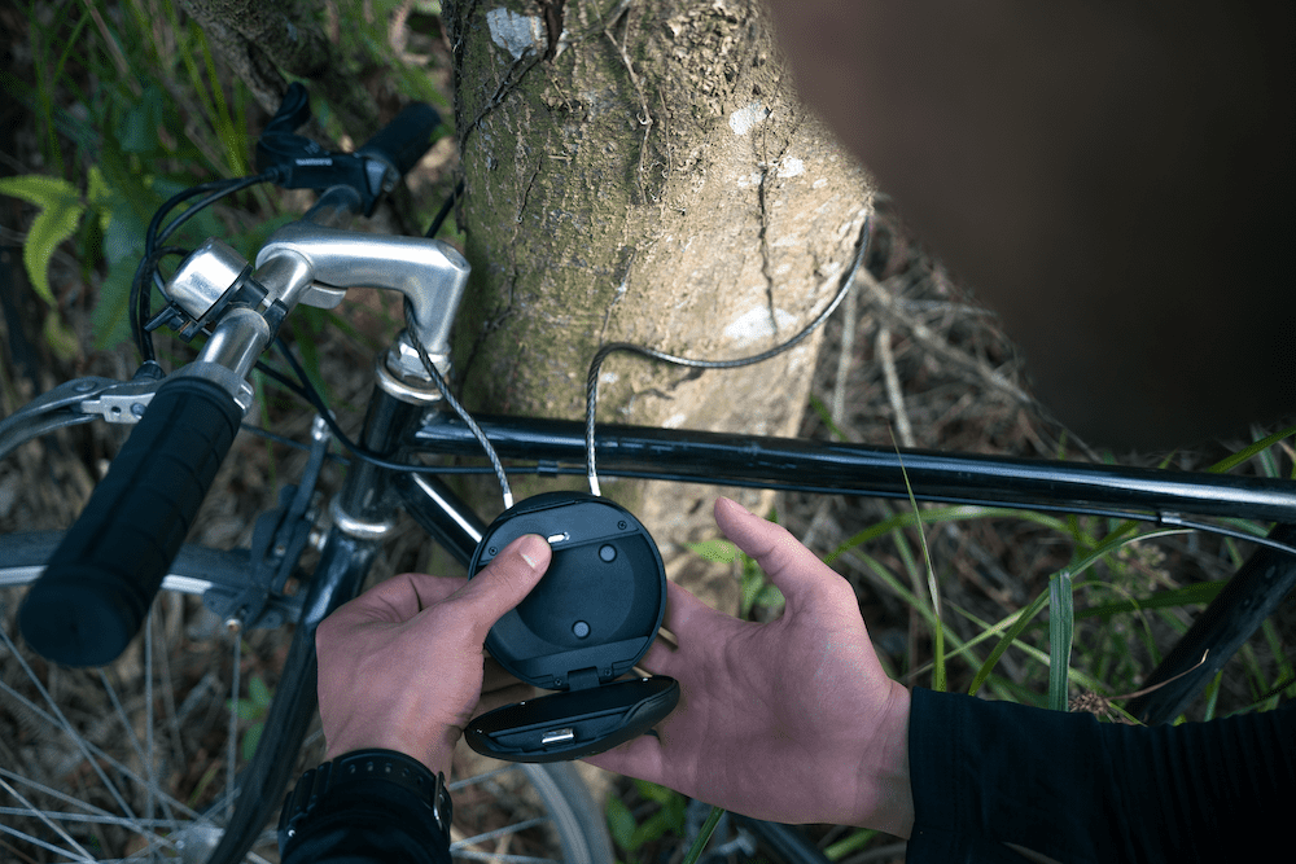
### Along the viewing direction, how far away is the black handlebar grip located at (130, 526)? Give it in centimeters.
around 28.9 cm

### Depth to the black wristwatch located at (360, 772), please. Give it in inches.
around 15.0 in

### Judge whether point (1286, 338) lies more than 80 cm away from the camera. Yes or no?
no

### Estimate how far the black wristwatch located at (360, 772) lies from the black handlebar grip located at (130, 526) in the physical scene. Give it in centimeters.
around 16.0 cm

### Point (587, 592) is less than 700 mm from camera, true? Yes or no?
yes

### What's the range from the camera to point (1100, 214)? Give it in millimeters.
around 307 mm

